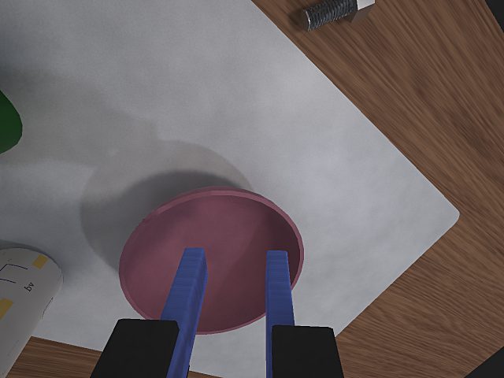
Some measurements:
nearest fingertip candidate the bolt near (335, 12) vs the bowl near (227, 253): bowl
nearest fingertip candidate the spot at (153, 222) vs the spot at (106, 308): spot at (153, 222)
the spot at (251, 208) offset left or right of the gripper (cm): right 0.5
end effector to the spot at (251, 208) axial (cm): 7.2
